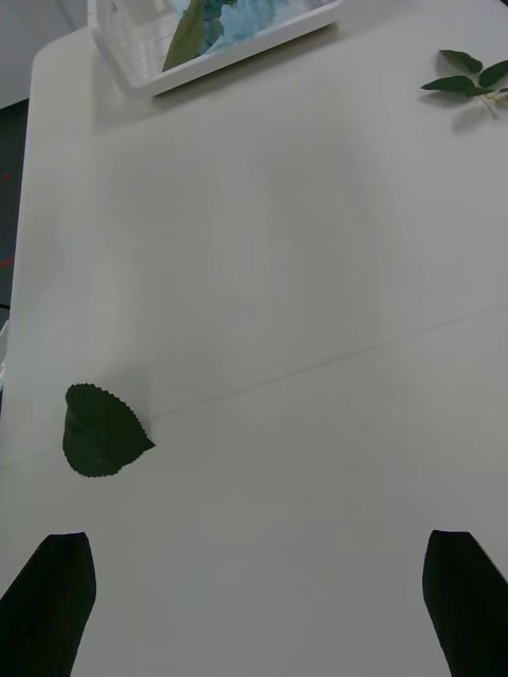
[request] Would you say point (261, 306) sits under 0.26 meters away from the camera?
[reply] nope
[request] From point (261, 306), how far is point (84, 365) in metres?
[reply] ~0.205 meters
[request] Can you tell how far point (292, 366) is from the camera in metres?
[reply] Looks like 0.386 meters.
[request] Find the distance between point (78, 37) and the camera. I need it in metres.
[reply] 0.837 meters.
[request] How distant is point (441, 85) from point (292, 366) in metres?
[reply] Approximately 0.384 meters.
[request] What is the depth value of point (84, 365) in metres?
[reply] Close to 0.453 meters.
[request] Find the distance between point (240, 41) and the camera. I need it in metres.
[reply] About 0.583 meters.
